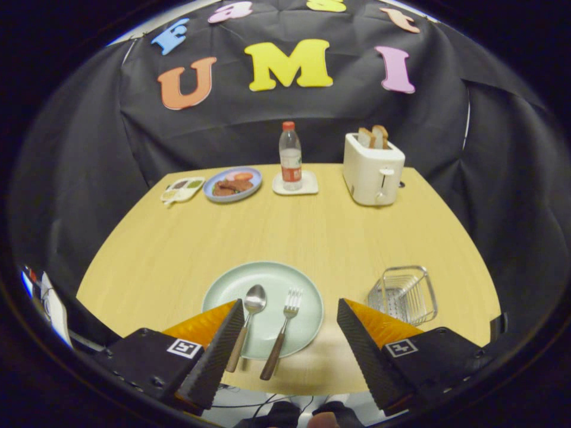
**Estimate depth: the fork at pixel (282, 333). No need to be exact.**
24 cm

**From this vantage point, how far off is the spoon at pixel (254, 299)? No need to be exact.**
29 cm

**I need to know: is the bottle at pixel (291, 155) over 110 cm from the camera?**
No

